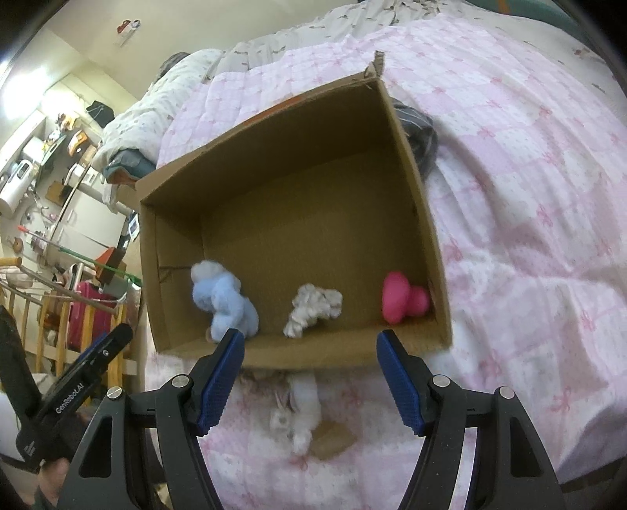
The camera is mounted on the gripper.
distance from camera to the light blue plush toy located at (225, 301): 0.20 metres
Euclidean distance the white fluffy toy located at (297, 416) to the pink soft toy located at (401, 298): 0.14 metres
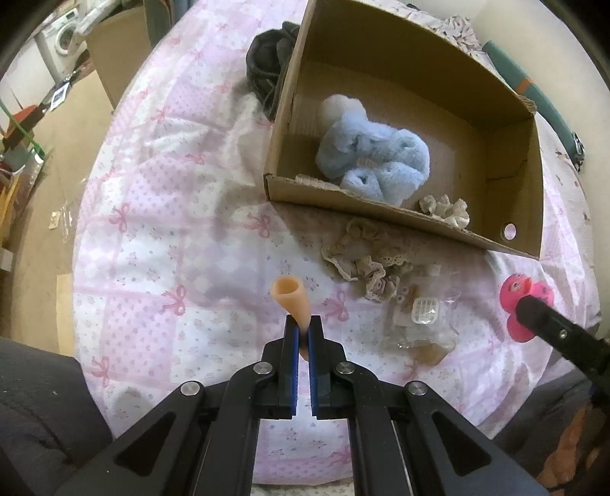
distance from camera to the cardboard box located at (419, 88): 0.20 metres
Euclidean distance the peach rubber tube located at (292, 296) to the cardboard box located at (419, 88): 0.28 metres
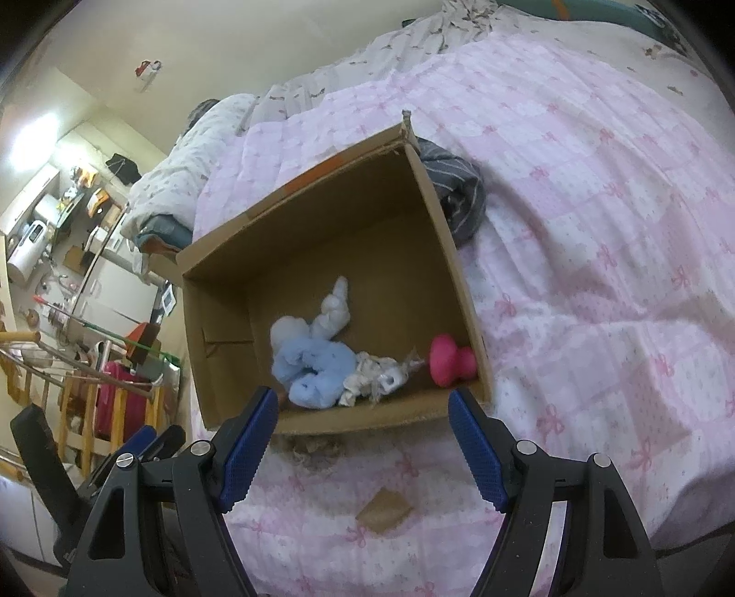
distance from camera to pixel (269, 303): 0.35 metres
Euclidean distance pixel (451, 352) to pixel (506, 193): 0.20 metres
